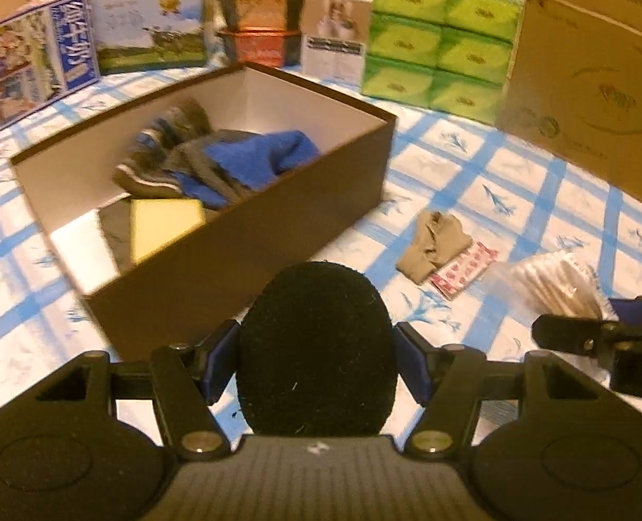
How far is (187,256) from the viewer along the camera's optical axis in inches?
10.03

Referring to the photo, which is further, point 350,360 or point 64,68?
point 64,68

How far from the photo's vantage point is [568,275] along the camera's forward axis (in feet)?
0.602

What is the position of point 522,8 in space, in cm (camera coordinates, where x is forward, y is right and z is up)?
(48.5, 33.7, 41.0)

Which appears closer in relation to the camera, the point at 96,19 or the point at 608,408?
the point at 608,408

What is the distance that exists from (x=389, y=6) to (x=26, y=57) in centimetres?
72.4

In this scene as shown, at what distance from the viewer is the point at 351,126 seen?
0.435 meters

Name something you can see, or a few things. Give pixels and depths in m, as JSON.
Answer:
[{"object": "big cardboard carton", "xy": [618, 73], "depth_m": 0.434}, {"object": "red-patterned packet", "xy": [463, 270], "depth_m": 0.386}, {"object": "blue-checked sheet", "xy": [513, 183], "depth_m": 0.521}]

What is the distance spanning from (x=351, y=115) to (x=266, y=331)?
350 millimetres

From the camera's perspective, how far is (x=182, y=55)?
0.752 metres

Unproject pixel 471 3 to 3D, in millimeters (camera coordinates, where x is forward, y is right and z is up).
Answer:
(526, 259, 431)

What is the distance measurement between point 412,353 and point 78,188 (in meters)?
0.426

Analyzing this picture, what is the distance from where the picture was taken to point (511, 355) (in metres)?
0.329

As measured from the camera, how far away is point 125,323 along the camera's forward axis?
23.8 cm

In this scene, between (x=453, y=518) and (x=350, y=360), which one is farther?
(x=350, y=360)

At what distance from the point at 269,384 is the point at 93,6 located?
925mm

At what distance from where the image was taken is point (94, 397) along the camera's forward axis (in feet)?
0.231

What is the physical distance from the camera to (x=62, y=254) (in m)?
0.374
